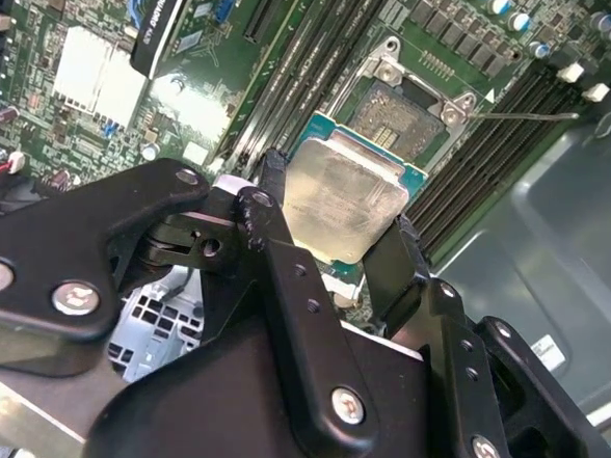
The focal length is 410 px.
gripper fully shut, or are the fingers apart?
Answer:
Fingers apart, partly open
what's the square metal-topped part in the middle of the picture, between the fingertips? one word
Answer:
CPU
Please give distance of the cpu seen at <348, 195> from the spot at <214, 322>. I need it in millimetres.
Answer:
65
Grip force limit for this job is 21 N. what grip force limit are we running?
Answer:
The grip force limit is 21 N.
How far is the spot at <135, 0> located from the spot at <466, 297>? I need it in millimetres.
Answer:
251
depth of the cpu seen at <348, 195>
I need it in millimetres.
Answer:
141
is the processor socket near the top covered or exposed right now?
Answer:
The socket is exposed, with its contact area in view.
